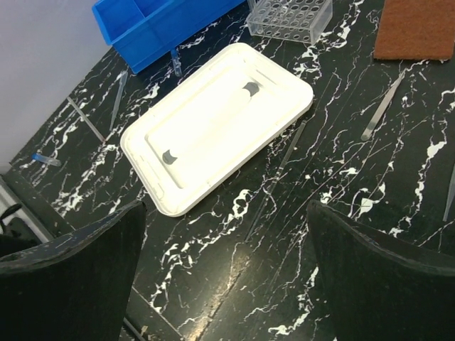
Operator: Edge to edge, how wide is the white lid?
a: 11.5 inches
b: 16.6 inches
c: 23.9 inches
d: 34.4 inches
Robot: a: 11.5 inches
Operator: Taking depth into account, what's the distance between the white lid located at column 240, row 99 and the blue bin located at column 143, row 28?
a: 10.0 inches
b: 6.5 inches
Robot: a: 10.0 inches
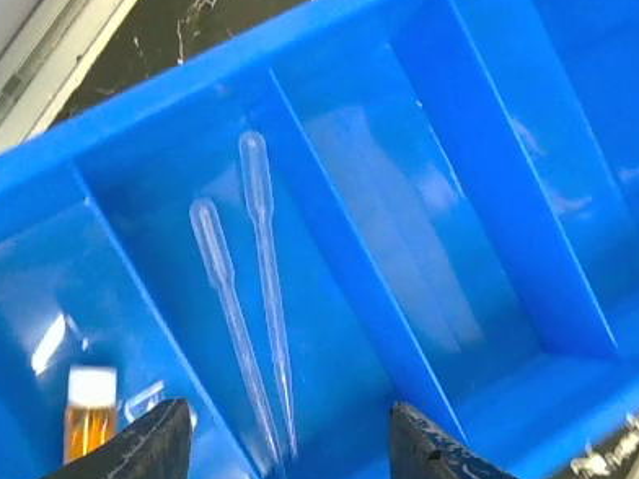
Operator: Edge to edge, how wide is the white plastic lid?
Robot: 0.8 inches
Operator: Taking depth into account, what's the distance between the white plastic lid located at column 90, row 383 and the blue bin located at column 537, row 212?
a: 8.2 inches
b: 16.5 inches
Robot: a: 8.2 inches
